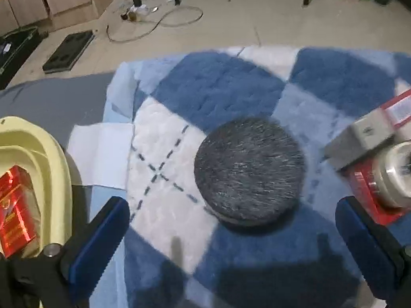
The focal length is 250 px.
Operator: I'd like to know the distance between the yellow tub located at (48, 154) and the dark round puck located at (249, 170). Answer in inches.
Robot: 6.9 inches
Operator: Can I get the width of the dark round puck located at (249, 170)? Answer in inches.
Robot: 2.6 inches
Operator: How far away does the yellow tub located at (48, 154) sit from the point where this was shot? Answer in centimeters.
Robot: 17.2 centimeters
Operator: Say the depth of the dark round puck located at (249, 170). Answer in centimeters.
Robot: 14.2 centimeters
